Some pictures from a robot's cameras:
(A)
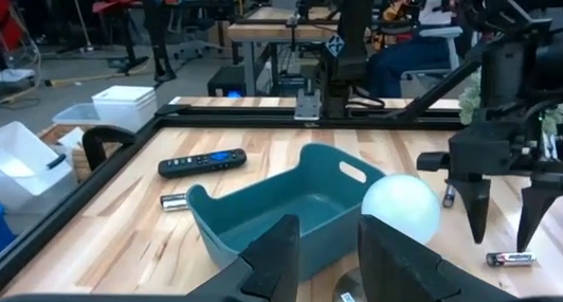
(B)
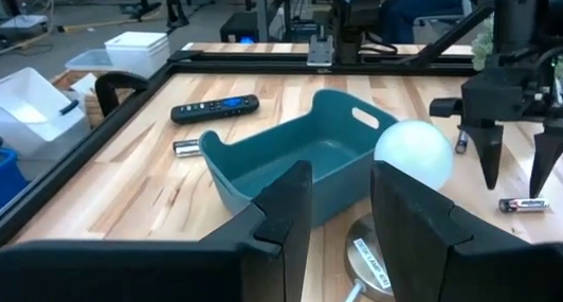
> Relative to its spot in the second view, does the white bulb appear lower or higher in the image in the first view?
lower
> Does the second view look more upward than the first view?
no
